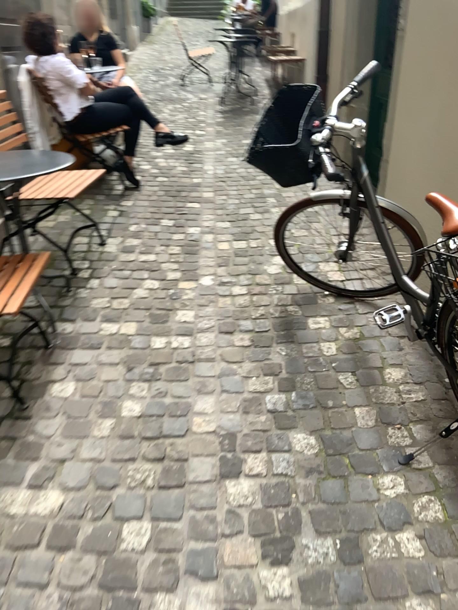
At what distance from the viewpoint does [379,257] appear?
2.42 m

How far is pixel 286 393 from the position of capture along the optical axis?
208 centimetres

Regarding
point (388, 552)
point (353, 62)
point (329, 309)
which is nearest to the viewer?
point (388, 552)

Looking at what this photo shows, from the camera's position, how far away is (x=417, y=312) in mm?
1911

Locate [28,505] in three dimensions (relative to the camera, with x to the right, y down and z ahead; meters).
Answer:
(-0.64, 0.66, 1.63)

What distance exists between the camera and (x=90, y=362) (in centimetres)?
224

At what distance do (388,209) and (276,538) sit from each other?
4.49 feet

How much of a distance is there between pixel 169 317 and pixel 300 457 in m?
1.04

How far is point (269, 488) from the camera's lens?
1.70 meters

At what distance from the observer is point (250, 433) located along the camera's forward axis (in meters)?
1.91

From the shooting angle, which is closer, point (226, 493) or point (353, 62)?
point (226, 493)

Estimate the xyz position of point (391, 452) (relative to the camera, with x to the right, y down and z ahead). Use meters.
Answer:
(0.57, 0.54, 1.79)

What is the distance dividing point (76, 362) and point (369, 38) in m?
3.04

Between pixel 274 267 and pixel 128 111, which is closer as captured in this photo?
pixel 274 267

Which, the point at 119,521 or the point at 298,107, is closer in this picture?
the point at 119,521

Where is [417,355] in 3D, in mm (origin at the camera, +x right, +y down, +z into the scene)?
(826, 248, 2230)

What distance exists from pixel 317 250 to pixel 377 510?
160cm

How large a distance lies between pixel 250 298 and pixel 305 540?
1.37 m

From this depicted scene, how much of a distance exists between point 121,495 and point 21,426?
515 mm

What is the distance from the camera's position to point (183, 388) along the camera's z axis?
212cm

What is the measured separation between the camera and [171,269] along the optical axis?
2.95 metres

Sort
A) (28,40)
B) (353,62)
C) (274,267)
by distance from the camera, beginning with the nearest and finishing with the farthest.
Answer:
(274,267), (28,40), (353,62)

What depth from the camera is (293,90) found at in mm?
2127
